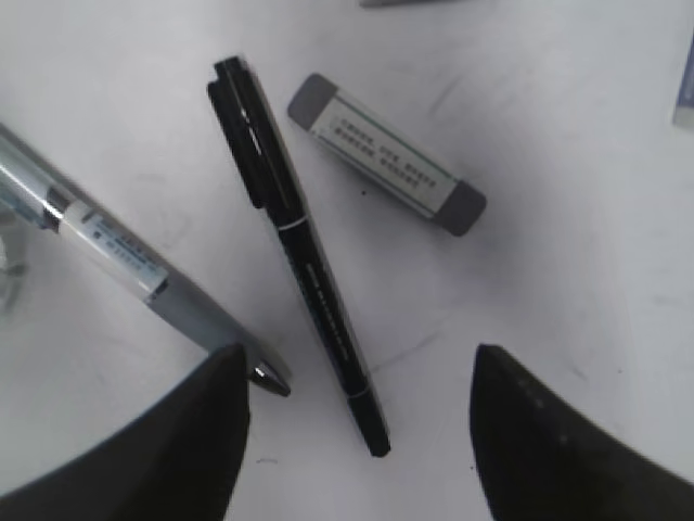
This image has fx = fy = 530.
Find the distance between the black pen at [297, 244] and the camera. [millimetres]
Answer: Estimated at 162 mm.
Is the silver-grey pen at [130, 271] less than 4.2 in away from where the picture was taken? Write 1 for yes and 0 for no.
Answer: 0
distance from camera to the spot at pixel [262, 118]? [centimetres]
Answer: It's 14.9 cm away.
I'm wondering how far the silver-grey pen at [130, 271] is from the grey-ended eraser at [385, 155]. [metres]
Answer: Looks like 0.085 m.
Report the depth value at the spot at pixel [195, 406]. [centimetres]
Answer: Around 9.0 cm.
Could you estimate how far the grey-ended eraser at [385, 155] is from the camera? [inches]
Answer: That's 6.2 in.
